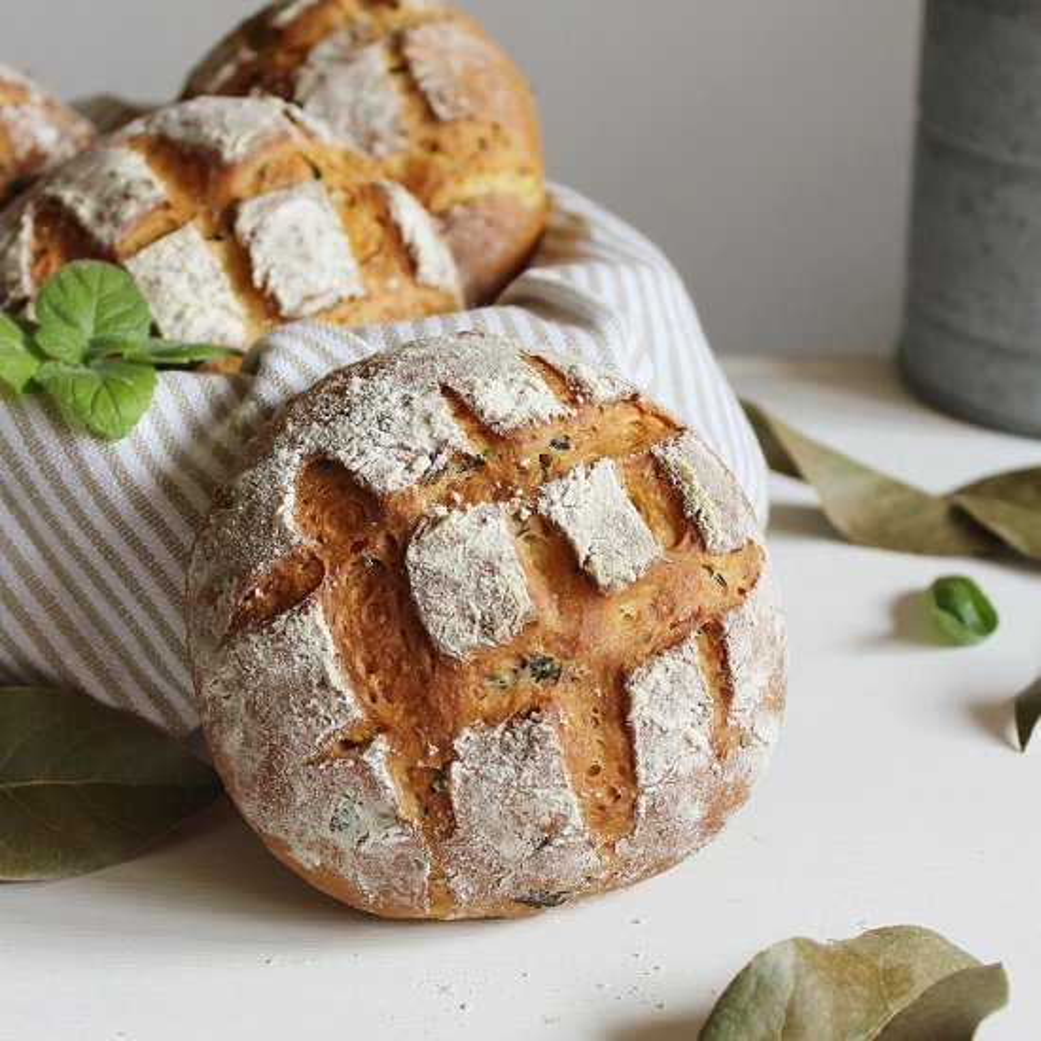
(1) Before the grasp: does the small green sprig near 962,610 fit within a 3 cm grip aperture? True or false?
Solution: True
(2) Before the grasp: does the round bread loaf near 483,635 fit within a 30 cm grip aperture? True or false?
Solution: True
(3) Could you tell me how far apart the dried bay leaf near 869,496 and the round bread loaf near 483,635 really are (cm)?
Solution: 26.4 cm
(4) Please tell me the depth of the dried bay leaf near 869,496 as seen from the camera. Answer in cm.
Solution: 80.5 cm
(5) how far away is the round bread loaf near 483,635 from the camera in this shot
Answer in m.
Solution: 0.570 m
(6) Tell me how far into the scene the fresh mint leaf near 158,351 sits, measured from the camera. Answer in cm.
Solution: 64.2 cm
